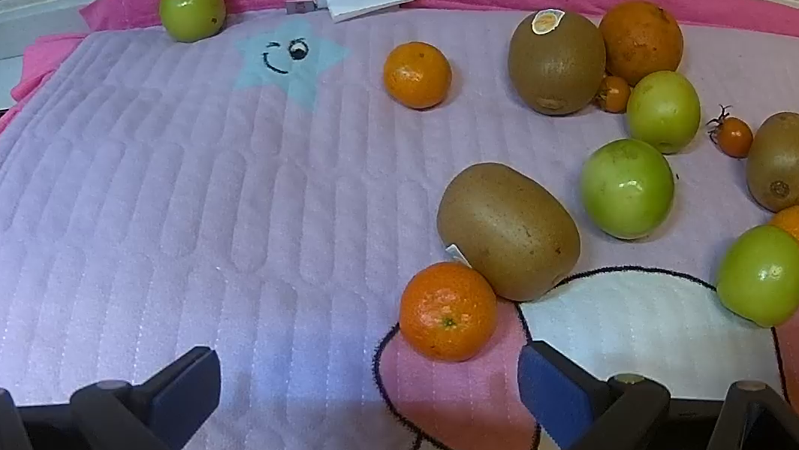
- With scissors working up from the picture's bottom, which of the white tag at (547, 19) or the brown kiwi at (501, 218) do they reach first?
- The brown kiwi.
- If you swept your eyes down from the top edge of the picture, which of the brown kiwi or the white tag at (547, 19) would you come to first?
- The white tag.
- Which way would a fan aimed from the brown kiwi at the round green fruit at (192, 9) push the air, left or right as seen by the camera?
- Left.
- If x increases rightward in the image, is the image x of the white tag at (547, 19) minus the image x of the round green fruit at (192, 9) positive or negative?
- Positive.
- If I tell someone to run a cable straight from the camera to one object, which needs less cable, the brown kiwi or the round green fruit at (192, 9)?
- The brown kiwi.
